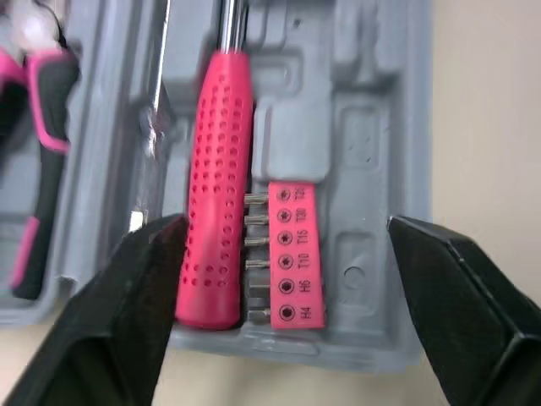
Checking: how far is pixel (379, 277) from my camera right now, in cm? Tell me briefly.

12.1 centimeters, roughly.

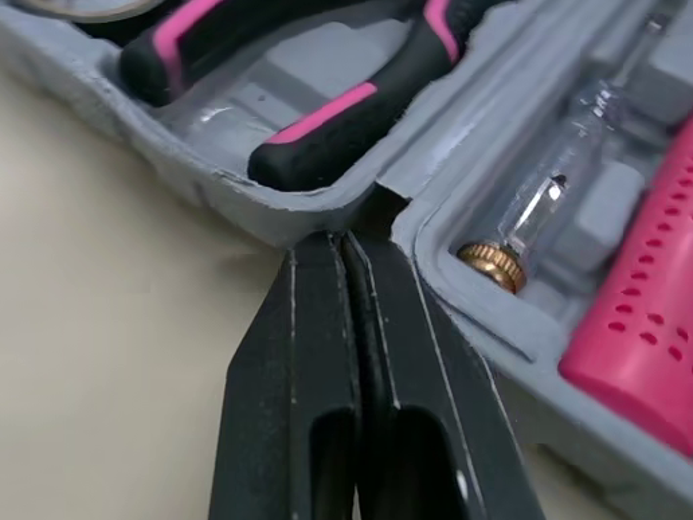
Checking: how far is pixel (379, 163) from my camera right now, in cm? Tell me briefly.

9.9 centimeters, roughly.

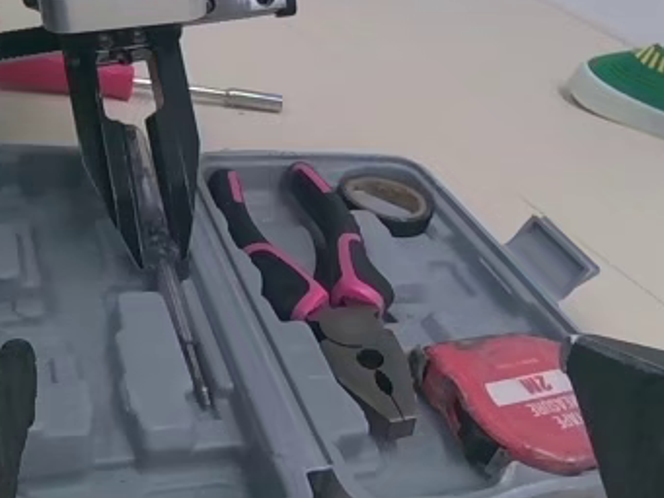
Checking: how far is pixel (106, 444) from my camera right now, in cm? Tell me briefly.

20.1 centimeters, roughly.

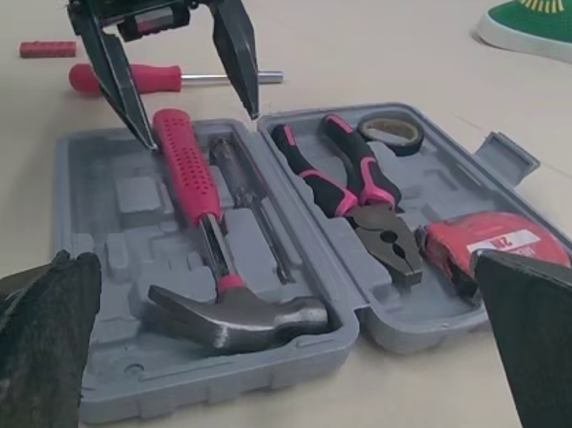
Checking: how far is pixel (146, 361) from my camera right now, in cm? Tell me briefly.

21.5 centimeters, roughly.

